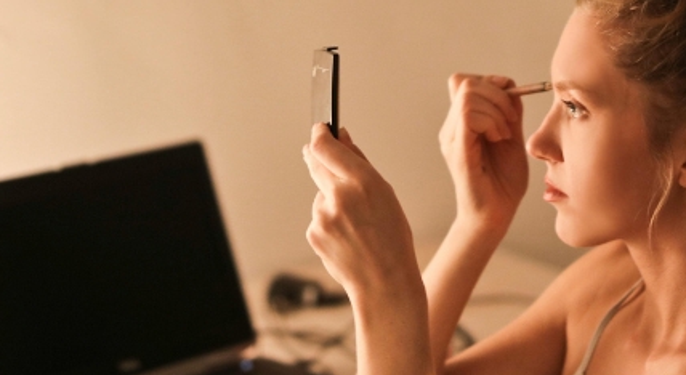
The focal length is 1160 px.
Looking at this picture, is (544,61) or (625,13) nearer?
(625,13)

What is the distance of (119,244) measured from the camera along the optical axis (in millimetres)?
1377

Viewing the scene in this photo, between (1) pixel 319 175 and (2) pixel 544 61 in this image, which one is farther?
(2) pixel 544 61

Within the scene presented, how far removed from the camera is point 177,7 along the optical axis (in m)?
1.61

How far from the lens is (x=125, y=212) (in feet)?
4.58

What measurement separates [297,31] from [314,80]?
0.75 meters

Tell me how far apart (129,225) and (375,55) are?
0.54 meters

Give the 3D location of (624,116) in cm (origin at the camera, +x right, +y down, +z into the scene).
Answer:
(23, -6, 96)

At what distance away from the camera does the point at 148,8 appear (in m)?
1.59

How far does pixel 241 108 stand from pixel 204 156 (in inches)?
9.0

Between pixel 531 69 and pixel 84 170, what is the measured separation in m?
0.83

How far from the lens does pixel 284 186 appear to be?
175 centimetres

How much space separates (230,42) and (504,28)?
1.53 feet

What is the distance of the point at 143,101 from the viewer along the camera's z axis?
1.63 meters

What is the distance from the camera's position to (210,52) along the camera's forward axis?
1.66 m

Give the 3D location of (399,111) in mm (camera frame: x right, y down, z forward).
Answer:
(88, -118, 1805)

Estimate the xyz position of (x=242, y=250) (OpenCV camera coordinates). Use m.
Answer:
(-0.15, 0.10, 1.75)

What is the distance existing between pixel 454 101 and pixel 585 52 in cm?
19

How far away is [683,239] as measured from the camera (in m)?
1.00

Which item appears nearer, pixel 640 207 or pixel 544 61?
pixel 640 207

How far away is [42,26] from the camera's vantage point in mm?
1523
